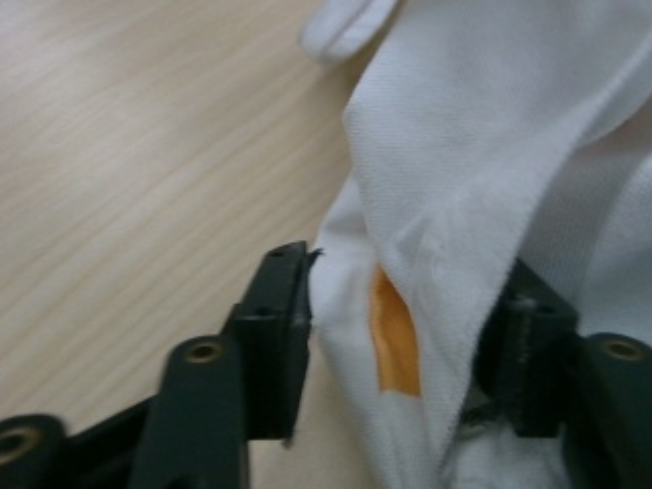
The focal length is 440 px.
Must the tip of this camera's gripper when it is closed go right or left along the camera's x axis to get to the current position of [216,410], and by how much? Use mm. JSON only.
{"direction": "left", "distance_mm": 31}

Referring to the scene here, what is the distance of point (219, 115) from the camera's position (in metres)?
0.21

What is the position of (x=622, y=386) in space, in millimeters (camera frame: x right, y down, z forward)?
(43, 21, 61)

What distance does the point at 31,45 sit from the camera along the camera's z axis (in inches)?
10.29

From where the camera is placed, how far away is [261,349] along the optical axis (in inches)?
3.03

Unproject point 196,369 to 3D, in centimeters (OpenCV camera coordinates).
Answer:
(-1.9, 1.9, 6.8)

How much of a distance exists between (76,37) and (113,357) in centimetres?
19.8

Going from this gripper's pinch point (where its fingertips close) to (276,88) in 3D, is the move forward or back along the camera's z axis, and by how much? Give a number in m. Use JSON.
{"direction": "forward", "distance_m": 0.101}

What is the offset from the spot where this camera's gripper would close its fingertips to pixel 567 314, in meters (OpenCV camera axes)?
(0.024, 0.004, -0.040)

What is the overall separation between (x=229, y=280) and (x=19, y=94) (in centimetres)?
17.1

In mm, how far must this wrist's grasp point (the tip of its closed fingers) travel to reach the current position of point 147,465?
73

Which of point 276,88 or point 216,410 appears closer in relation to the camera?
point 216,410

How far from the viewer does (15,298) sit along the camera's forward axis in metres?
0.18

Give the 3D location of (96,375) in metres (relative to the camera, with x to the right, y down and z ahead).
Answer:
(-0.079, 0.046, 0.158)

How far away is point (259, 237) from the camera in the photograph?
0.17 m

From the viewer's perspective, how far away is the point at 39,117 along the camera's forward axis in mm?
230

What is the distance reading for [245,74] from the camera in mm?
222

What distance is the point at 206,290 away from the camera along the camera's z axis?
167mm

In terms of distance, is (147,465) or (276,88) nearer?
(147,465)

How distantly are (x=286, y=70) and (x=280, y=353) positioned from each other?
0.579 feet

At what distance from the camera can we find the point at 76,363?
0.16m

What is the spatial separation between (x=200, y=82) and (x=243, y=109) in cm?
3.2

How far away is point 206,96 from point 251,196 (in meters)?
0.07
